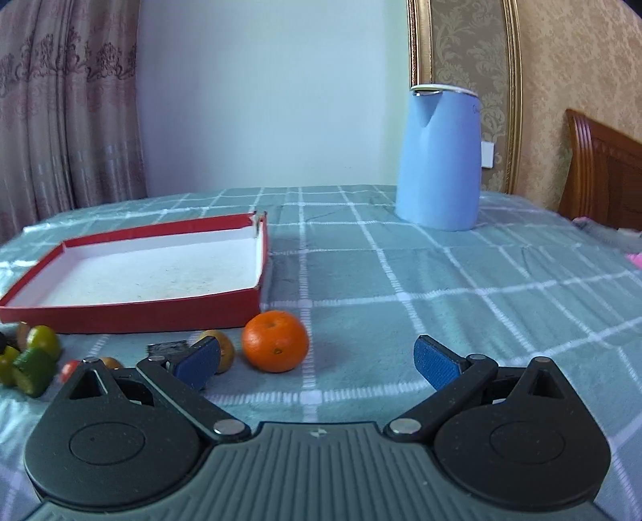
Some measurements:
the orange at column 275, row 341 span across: 45 millimetres
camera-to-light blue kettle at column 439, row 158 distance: 414 millimetres
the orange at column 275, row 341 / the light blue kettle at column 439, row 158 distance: 379 millimetres
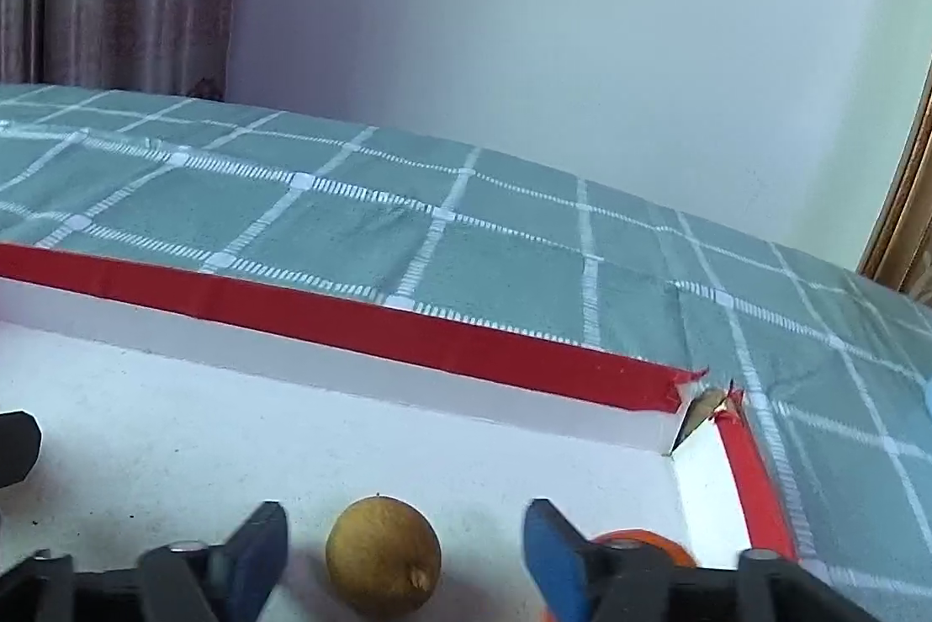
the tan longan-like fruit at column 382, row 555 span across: 31 millimetres
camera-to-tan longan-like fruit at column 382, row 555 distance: 148 millimetres
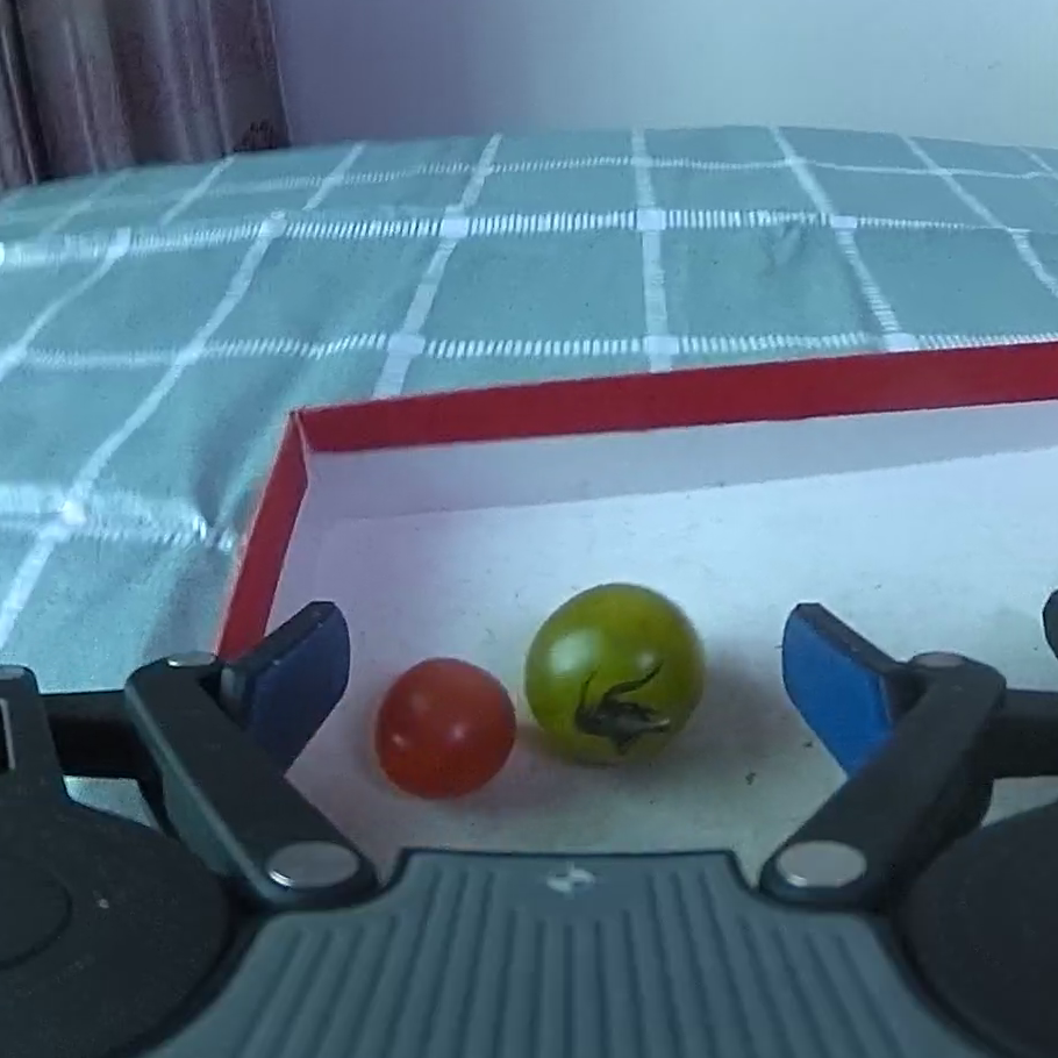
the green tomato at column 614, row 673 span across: 34 millimetres
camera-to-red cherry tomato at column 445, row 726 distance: 149 millimetres
